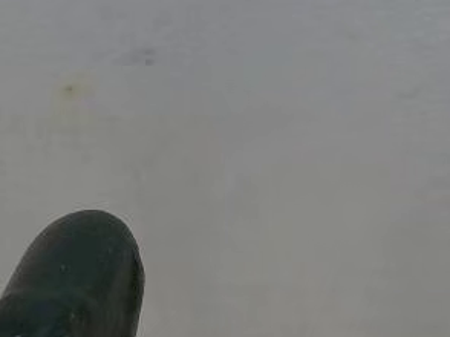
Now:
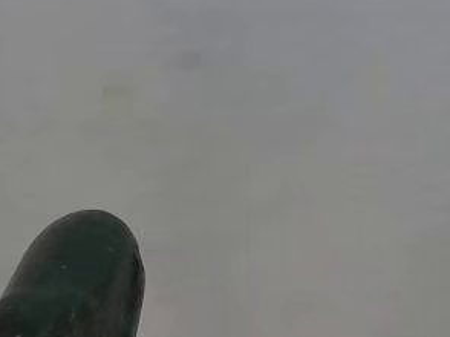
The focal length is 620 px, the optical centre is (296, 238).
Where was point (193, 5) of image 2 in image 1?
[141, 3]
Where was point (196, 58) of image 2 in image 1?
[148, 56]
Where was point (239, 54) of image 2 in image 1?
[190, 50]
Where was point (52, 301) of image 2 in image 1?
on the gripper
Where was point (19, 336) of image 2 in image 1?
on the gripper
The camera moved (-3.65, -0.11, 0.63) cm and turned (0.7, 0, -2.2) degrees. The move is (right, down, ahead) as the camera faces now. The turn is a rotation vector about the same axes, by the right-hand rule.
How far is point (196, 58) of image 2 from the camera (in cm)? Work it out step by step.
In image 1: (148, 56)
Lens distortion: small
With the camera's turn undone = (148, 56) rotated by (-0.7, 0, 2.2) degrees = (155, 59)
Shift in x = 155 - 196 = -41 px
Pixels from centre = 155 - 296 = -141 px
Depth = (focal length * move right - pixels from centre * move ahead) / shift = (620 * (-3.65) - (-141) * 0.63) / (-41) = (-2263 - (-88.83)) / (-41) = -2174.17 / (-41) = 53.0 cm
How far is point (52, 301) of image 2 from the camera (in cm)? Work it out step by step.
In image 1: it moves with the camera, so can't triangulate
Depth ≈ 7.3 cm
